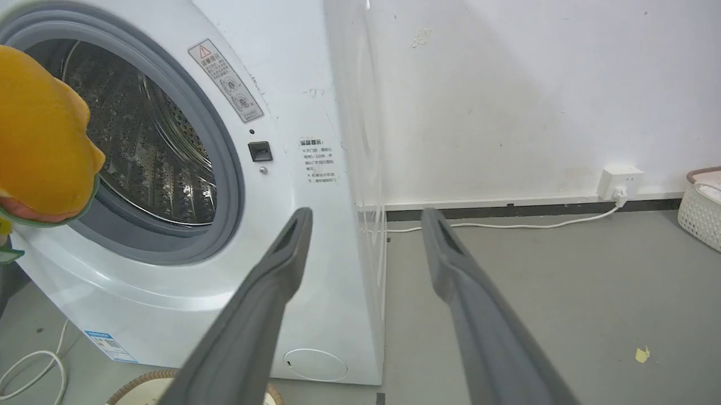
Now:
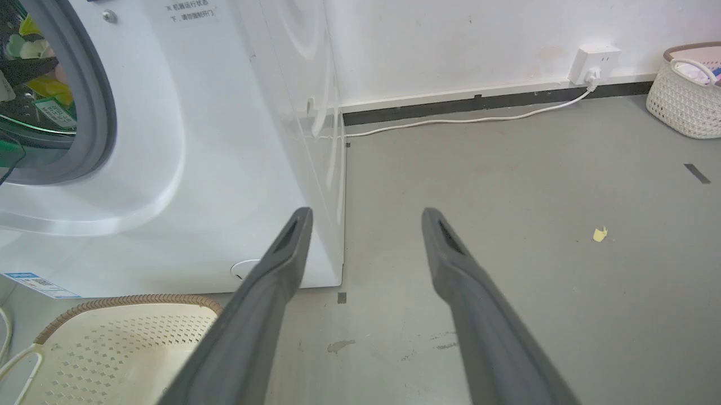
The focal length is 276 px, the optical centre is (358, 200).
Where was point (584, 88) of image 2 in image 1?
[614, 203]
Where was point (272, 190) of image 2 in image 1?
[342, 291]
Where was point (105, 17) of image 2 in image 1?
[260, 170]
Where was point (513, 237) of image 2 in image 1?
[554, 349]
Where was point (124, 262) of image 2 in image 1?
[194, 336]
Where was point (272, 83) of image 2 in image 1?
[361, 217]
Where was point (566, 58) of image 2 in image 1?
[592, 177]
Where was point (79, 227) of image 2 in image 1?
[171, 301]
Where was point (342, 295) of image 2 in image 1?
[381, 395]
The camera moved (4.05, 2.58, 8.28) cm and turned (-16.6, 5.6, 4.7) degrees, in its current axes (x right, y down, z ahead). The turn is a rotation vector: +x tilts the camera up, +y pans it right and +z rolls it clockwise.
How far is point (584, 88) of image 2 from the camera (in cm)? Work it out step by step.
In image 1: (614, 203)
Lens distortion: too large to triangulate
Estimated depth ≈ 74.5 cm
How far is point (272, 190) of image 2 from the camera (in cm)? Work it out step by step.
In image 1: (342, 291)
Lens distortion: small
Without the rotation = (342, 291) rotated by (16.6, -5.6, -4.7) degrees = (320, 210)
Shift in x = 320 - 272 = 48 px
Pixels from centre = 320 - 358 = -38 px
Depth = (focal length · move right - pixels from centre · move ahead) / shift = (276 · 4.05 - (-38) · 8.28) / 48 = (1117.8 - (-314.64)) / 48 = 1432.44 / 48 = 29.8 cm
